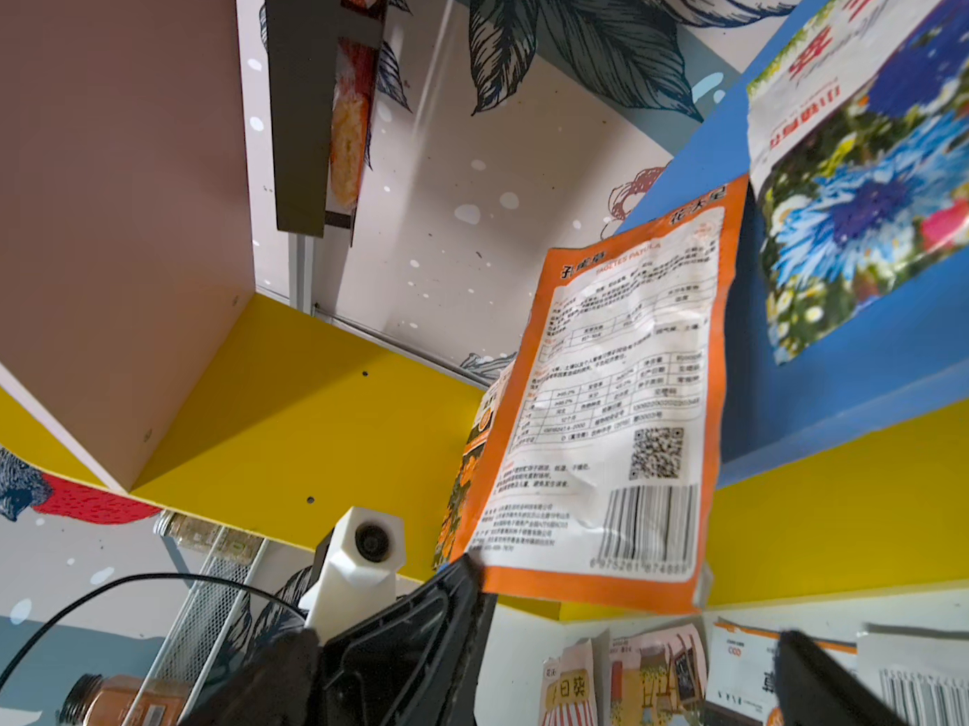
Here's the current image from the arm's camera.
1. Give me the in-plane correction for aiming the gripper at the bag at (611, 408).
25 mm to the right and 8 mm up, then it's aligned.
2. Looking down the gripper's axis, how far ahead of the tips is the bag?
That'd be 81 mm.
